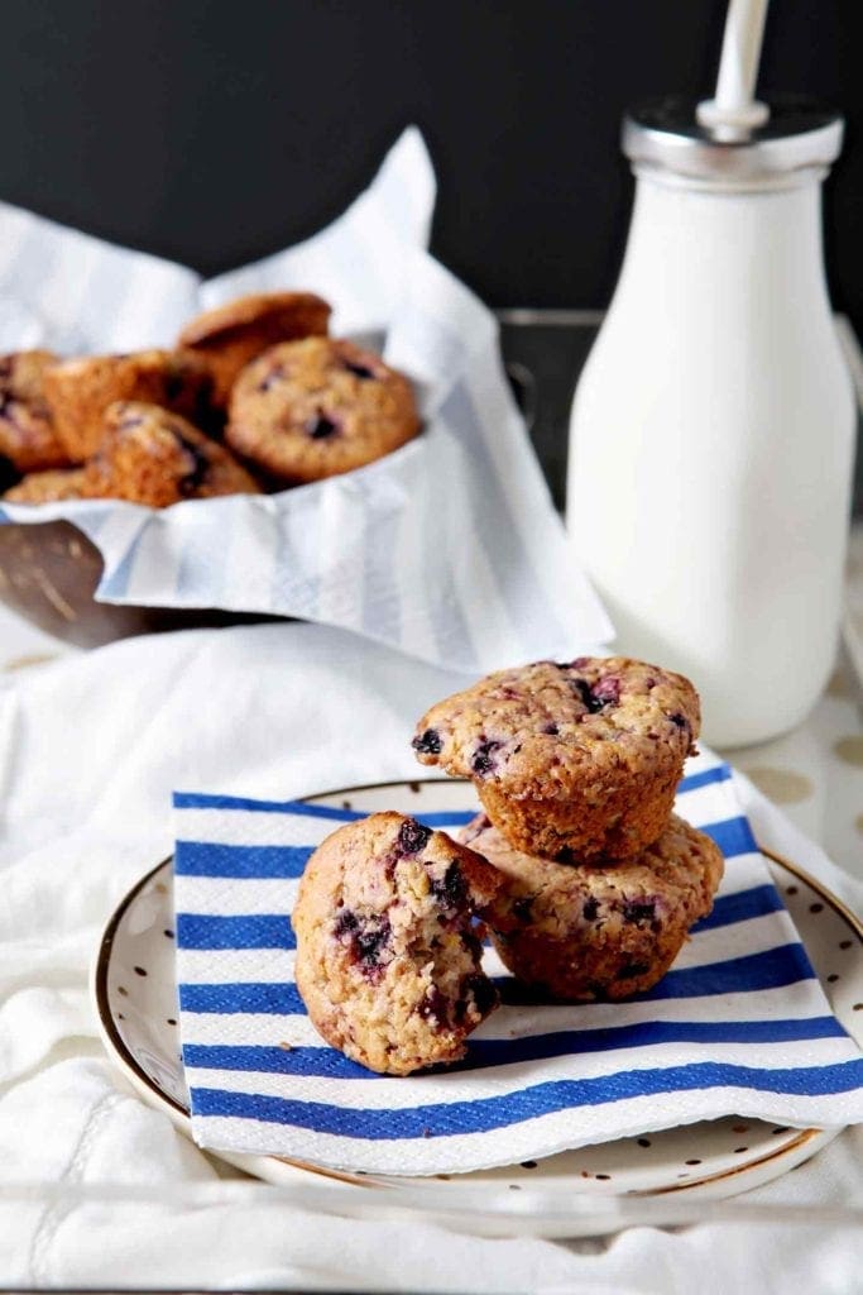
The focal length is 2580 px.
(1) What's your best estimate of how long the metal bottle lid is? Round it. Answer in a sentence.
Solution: The estimate for the length of the metal bottle lid is 6 centimeters.
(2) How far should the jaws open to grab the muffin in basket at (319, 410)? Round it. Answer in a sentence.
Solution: The physical width of the muffin in basket at (319, 410) comes out to 6 centimeters.
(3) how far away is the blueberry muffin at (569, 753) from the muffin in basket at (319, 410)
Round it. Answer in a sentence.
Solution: The straight-line distance between the muffin in basket at (319, 410) and the blueberry muffin at (569, 753) is 27 centimeters.
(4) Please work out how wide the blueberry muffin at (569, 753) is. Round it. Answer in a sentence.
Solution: The physical width of the blueberry muffin at (569, 753) comes out to 7 centimeters.
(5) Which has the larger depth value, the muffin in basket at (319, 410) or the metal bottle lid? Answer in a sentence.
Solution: Comparing the muffin in basket at (319, 410) with the metal bottle lid, the object at greater depth is the muffin in basket.
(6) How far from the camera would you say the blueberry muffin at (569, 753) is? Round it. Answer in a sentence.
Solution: From the lens, the blueberry muffin at (569, 753) is about 63 centimeters away.
